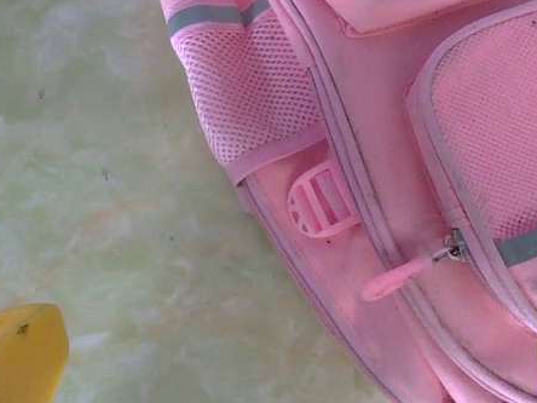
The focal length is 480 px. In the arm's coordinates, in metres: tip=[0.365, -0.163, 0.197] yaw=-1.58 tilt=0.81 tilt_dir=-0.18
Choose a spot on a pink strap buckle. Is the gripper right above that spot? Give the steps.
Pink strap buckle: at (322, 207)
Spot straight below the gripper: (244, 294)
Offset right in the image ~ 0.033 m
Offset up in the image ~ 0.042 m
Image right, in the arm's axes = (cos(yaw), sin(yaw)) = (cos(-1.58), sin(-1.58)) = (-0.009, -1.000)
Image up, in the arm's axes = (-sin(yaw), cos(yaw)) = (1.000, -0.009)
Move = offset right * image right + offset up * image up = 0.033 * (-0.009, -1.000) + 0.042 * (1.000, -0.009) = (0.042, -0.033) m
Target = tip + move = (0.365, -0.163) + (0.042, -0.033) = (0.407, -0.196) m
Length of the move = sqrt(0.042**2 + (-0.033)**2) = 0.053 m
Lined up (within 0.02 m)? 0.053 >= 0.02, so no
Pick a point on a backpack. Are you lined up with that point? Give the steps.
Backpack: at (429, 52)
Spot straight below the gripper: (244, 294)
Offset right in the image ~ 0.070 m
Offset up in the image ~ 0.105 m
Image right, in the arm's axes = (cos(yaw), sin(yaw)) = (cos(-1.58), sin(-1.58)) = (-0.009, -1.000)
Image up, in the arm's axes = (-sin(yaw), cos(yaw)) = (1.000, -0.009)
Move = offset right * image right + offset up * image up = 0.070 * (-0.009, -1.000) + 0.105 * (1.000, -0.009) = (0.104, -0.071) m
Target = tip + move = (0.365, -0.163) + (0.104, -0.071) = (0.469, -0.234) m
Length of the move = sqrt(0.104**2 + (-0.071)**2) = 0.126 m
Lined up (within 0.02 m)? 0.126 >= 0.02, so no
